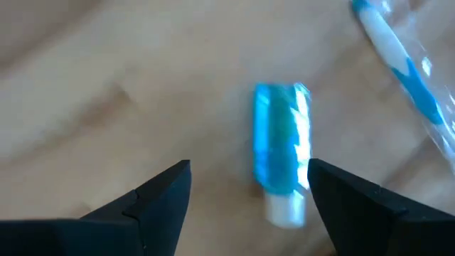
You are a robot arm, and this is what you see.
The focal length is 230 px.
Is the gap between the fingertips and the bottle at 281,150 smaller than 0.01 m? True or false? false
